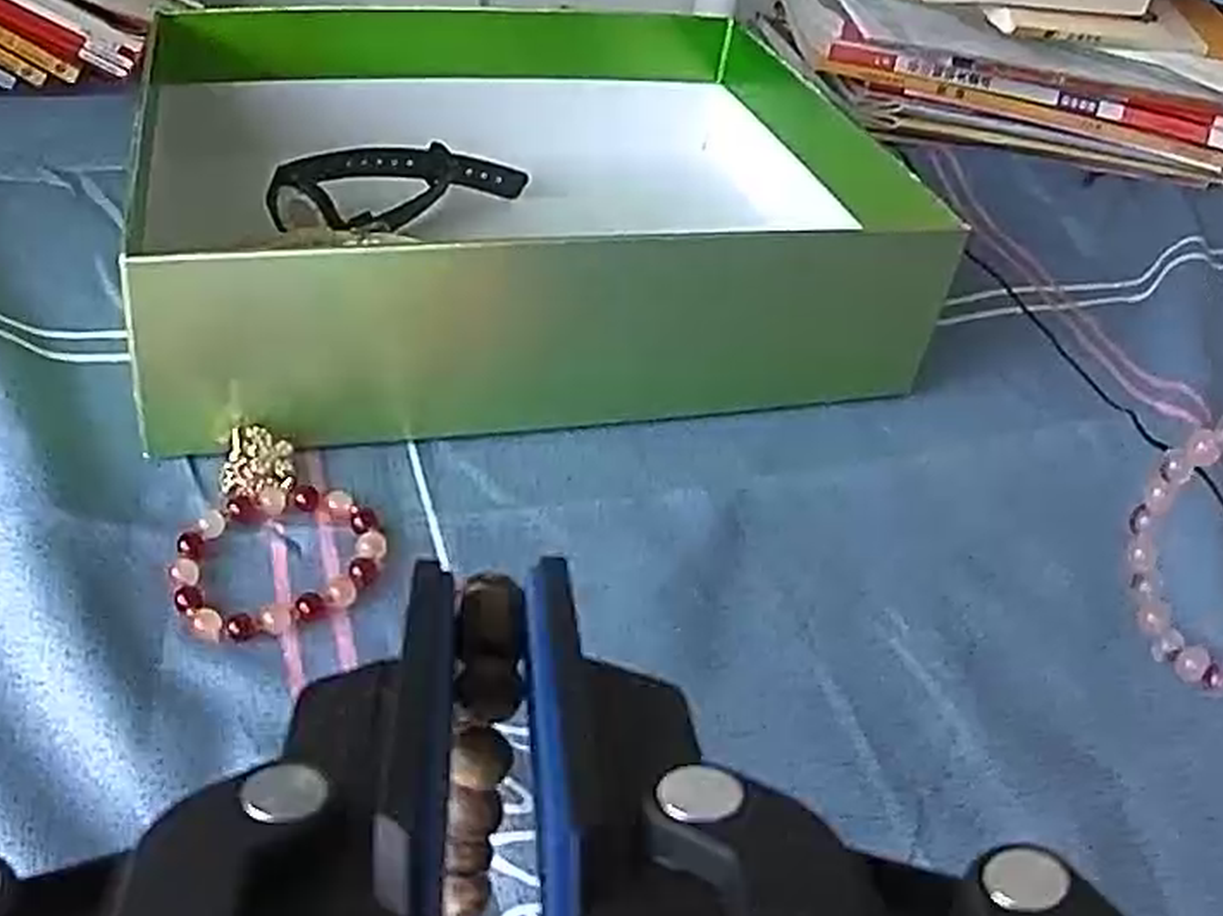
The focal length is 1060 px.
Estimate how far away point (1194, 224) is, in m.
0.510
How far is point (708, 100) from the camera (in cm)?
50.9
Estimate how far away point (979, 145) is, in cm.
56.0
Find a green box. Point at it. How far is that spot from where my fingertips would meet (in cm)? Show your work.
Where the fingertips would meet: pixel (477, 595), depth ≈ 13.1 cm
Green box: pixel (782, 264), depth ≈ 32.3 cm
Forward = object depth − fingertip depth = 32.3 − 13.1 = 19.2 cm
Right of the fingertips ≈ 9.5 cm
Down from the fingertips ≈ -5.2 cm
Total distance = √(forward² + right² + down²) = √(19.2² + 9.5² + (-5.2)²) = 22.0 cm
